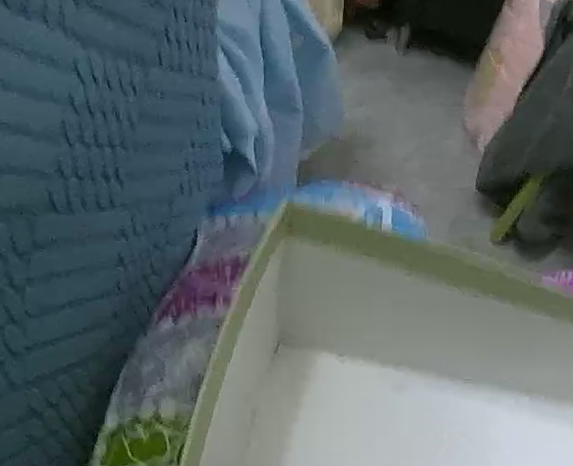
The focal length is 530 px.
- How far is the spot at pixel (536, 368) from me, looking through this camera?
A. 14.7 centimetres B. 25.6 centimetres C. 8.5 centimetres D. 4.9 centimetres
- B.
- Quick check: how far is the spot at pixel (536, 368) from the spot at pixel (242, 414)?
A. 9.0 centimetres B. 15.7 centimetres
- B.
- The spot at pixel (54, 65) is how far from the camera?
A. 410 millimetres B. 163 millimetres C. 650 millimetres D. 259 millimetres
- B.
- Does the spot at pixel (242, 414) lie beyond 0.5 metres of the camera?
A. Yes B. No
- B.
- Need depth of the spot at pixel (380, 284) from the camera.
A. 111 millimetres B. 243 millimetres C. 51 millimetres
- B.
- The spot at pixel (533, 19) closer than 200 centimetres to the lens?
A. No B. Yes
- B.
